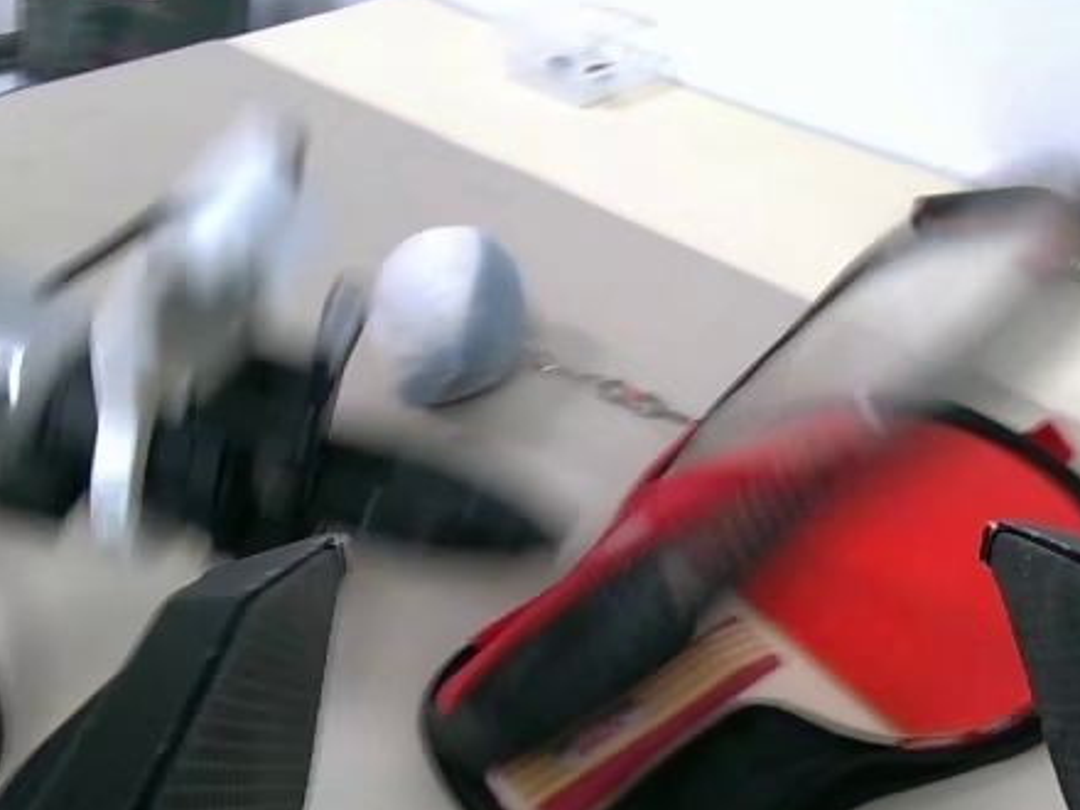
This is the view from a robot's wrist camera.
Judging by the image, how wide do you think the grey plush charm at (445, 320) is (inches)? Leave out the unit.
2.4

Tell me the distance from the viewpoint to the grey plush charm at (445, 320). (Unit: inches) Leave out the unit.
14.8

